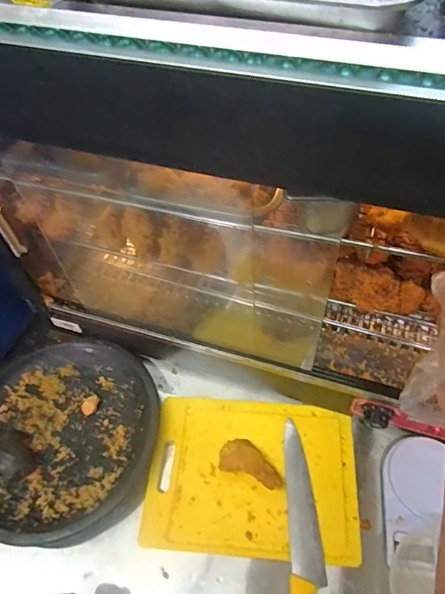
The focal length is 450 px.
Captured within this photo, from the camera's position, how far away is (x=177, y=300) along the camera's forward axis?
0.84 meters

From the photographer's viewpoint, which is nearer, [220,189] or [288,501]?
[220,189]

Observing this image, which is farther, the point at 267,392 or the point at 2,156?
the point at 267,392

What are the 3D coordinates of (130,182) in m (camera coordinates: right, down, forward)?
(-0.121, -0.152, 0.587)

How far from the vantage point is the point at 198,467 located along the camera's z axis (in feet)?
2.55

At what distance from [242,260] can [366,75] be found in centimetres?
37.3

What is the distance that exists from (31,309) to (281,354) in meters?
0.50

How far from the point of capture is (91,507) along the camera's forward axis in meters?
0.74

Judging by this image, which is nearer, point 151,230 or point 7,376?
point 151,230

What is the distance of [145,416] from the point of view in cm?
81.4

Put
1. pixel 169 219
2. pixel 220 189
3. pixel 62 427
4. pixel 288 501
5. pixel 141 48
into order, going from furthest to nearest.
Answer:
1. pixel 62 427
2. pixel 288 501
3. pixel 169 219
4. pixel 220 189
5. pixel 141 48

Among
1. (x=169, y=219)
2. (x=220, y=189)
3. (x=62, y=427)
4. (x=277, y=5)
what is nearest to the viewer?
(x=277, y=5)

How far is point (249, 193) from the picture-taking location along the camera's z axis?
1.820 feet

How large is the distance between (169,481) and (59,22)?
2.217 ft

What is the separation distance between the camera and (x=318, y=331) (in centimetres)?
81.6

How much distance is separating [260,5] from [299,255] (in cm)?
37.7

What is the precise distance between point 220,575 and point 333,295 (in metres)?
0.46

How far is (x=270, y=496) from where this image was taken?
74.1 cm

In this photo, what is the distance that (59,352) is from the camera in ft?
2.92

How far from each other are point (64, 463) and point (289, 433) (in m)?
0.39

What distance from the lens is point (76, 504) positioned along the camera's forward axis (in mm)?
745

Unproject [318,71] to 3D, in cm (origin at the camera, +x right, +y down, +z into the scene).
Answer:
(7.6, -17.7, 33.8)

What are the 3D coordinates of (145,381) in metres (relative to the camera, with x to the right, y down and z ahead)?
(-0.142, 0.155, 0.850)
